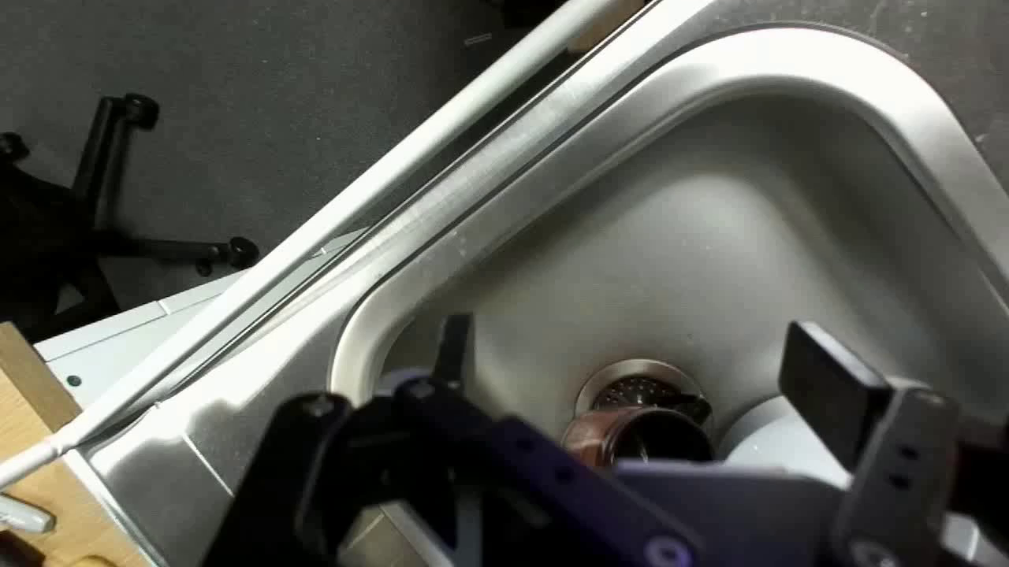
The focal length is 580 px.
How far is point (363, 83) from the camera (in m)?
1.227
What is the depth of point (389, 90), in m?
1.218
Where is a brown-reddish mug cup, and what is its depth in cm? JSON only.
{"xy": [632, 431], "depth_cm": 47.1}
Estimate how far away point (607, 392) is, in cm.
50.2
